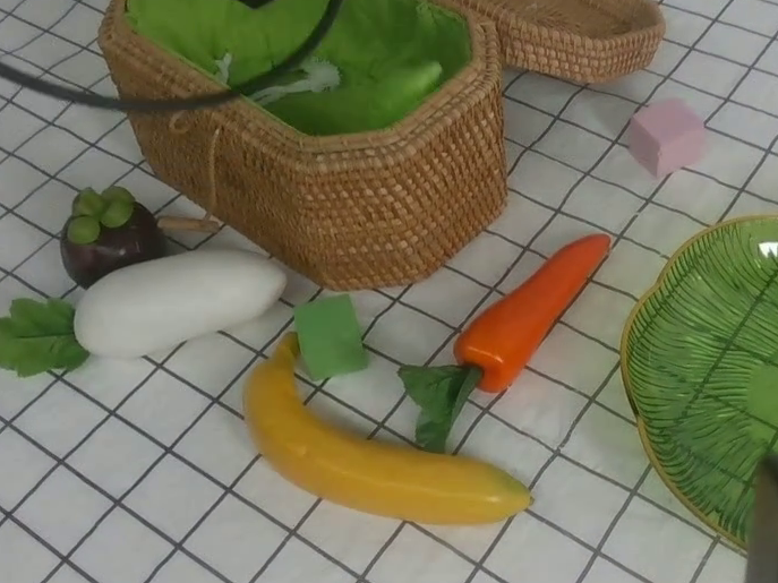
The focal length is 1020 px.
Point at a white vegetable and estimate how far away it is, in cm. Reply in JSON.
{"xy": [172, 299], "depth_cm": 62.0}
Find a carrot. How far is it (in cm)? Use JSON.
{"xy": [494, 350], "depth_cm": 58.3}
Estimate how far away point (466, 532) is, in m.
0.55
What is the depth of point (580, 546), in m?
0.54
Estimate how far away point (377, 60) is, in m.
0.73
